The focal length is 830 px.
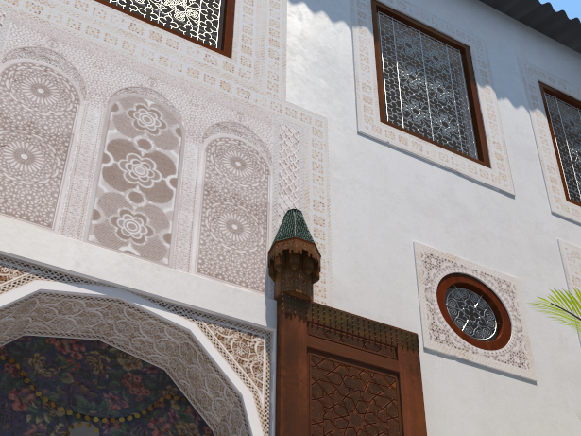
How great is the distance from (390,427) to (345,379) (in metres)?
0.23

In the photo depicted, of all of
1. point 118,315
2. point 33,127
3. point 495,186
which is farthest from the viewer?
point 495,186

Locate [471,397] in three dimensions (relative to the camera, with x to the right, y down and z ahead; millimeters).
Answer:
(707, 688, 3136)

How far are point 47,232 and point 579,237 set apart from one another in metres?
2.68

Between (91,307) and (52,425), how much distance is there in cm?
40

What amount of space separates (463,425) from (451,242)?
944mm

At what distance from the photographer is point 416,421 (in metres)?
2.84

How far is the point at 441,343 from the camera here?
324 centimetres

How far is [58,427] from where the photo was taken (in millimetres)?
2621

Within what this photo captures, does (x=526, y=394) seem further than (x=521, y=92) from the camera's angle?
No

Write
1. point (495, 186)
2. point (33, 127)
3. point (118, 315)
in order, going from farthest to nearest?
point (495, 186) > point (33, 127) > point (118, 315)

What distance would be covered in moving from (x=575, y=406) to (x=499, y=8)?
2900mm

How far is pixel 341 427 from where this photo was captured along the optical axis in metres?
2.68

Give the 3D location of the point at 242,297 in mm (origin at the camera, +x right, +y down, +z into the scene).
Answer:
(-169, 275, 2918)

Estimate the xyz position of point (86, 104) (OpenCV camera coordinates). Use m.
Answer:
(-0.74, -0.40, 3.20)

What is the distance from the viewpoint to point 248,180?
334 cm

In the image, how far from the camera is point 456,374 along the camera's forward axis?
318cm

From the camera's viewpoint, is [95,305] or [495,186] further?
[495,186]

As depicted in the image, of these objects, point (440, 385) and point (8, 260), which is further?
point (440, 385)

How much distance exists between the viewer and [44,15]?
3.40m

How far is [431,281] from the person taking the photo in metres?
3.45

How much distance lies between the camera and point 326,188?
11.5 feet

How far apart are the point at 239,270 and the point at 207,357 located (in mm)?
403
